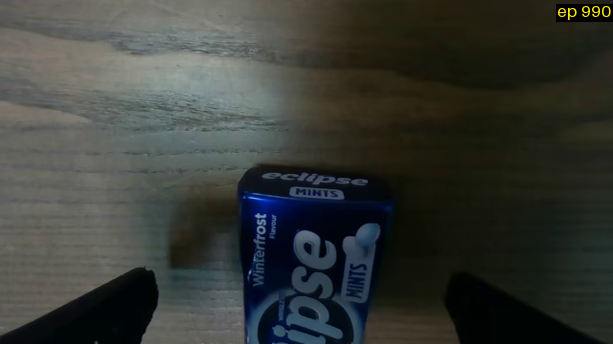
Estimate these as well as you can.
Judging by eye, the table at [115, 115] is 8.9 centimetres from the camera.
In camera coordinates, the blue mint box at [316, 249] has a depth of 7.6 centimetres.
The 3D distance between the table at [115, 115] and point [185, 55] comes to 2.7 centimetres.
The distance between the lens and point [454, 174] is 9.4 centimetres.
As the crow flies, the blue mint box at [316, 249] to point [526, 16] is 8.1 centimetres.
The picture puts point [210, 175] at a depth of 9.4 centimetres.
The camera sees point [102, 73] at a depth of 8.5 centimetres.
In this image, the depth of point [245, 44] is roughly 8.3 centimetres.
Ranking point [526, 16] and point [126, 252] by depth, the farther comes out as point [126, 252].
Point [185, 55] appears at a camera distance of 8.4 centimetres.
